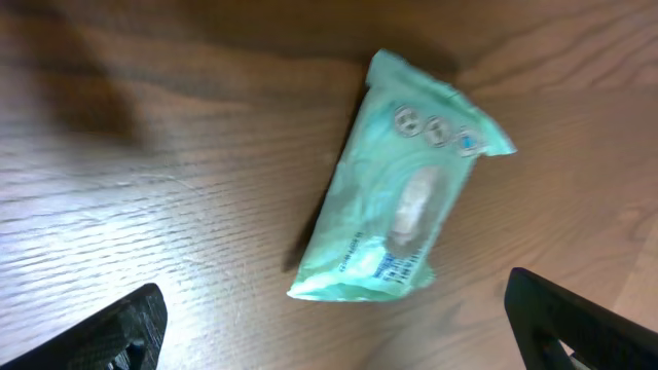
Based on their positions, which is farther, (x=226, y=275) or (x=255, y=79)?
(x=226, y=275)

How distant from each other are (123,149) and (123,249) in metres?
0.04

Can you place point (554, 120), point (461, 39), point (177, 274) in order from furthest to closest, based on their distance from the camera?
point (554, 120), point (461, 39), point (177, 274)

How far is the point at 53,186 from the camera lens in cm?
11.6

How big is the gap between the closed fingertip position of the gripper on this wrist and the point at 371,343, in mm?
178

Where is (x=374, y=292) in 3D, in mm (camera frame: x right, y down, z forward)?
(27, 60, 184)

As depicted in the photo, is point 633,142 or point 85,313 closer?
point 85,313

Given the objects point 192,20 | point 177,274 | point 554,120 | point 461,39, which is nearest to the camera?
point 192,20

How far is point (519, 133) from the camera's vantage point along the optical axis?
0.25 m

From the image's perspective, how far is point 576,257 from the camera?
40.1cm

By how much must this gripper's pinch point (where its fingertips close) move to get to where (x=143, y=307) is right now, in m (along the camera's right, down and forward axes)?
(-0.046, -0.004, -0.012)

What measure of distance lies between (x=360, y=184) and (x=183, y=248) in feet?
0.28

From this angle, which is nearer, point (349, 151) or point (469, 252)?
point (349, 151)

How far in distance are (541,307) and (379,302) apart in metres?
0.17

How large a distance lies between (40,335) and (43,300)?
1.6 centimetres

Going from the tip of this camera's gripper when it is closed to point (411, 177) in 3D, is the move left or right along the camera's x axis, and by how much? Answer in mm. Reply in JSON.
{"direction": "right", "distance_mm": 42}

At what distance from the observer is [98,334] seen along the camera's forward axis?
6.9cm

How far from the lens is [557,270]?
0.39 m

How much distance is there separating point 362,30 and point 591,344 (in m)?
0.14

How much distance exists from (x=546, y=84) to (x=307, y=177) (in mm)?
201

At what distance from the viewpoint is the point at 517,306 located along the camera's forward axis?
8.9 centimetres

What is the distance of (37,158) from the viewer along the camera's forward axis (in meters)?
0.11

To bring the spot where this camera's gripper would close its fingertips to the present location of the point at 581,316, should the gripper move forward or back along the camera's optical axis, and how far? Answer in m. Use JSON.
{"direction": "back", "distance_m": 0.028}

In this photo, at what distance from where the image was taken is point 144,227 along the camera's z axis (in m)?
0.14

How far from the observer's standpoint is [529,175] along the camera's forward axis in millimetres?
278

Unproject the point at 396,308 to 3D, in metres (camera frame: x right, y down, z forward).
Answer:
(0.053, 0.094, 0.248)

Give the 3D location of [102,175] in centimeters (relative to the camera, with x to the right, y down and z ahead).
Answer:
(-8.3, -0.3, 12.2)
